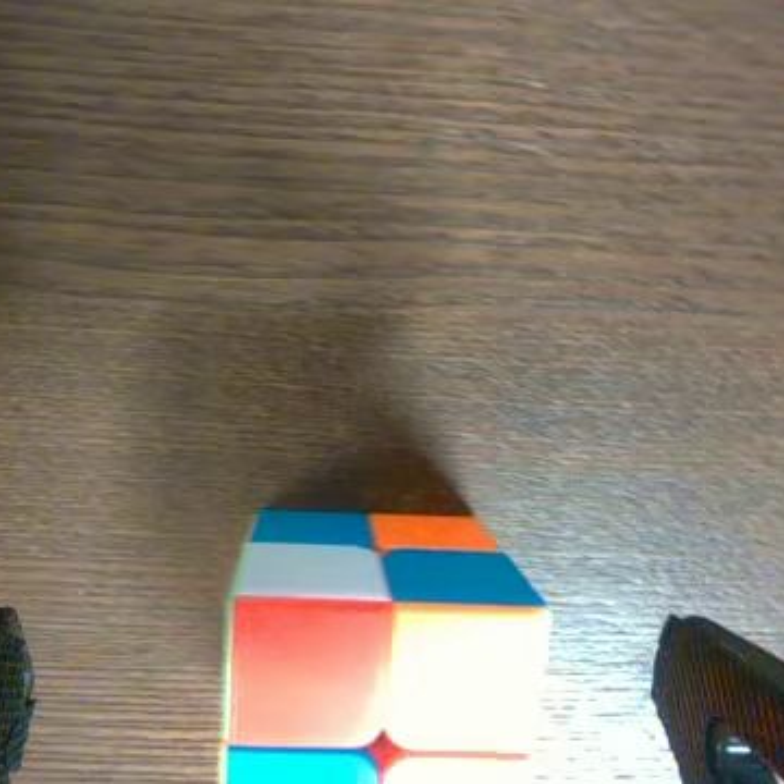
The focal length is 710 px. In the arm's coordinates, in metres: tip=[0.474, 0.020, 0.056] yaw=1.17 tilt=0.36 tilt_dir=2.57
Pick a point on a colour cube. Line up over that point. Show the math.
Colour cube: pixel (388, 634)
Going straight down, the gripper lands at: (344, 611)
Gap right in the image ≈ 0.006 m
Gap up in the image ≈ -0.004 m
Image right, in the arm's axes = (cos(yaw), sin(yaw)) = (cos(1.17), sin(1.17)) = (0.390, 0.921)
Image up, in the arm's axes = (-sin(yaw), cos(yaw)) = (-0.921, 0.390)
Move = gap right · image right + gap up · image up = 0.006 · (0.390, 0.921) + (-0.004) · (-0.921, 0.390) = (0.006, 0.004) m
Goal = tip + move = (0.474, 0.020) + (0.006, 0.004) = (0.480, 0.024) m
Length of the move = √(0.006² + 0.004²) = 0.007 m
Lined up before moving (within 0.02 m)? 0.007 < 0.02, so yes
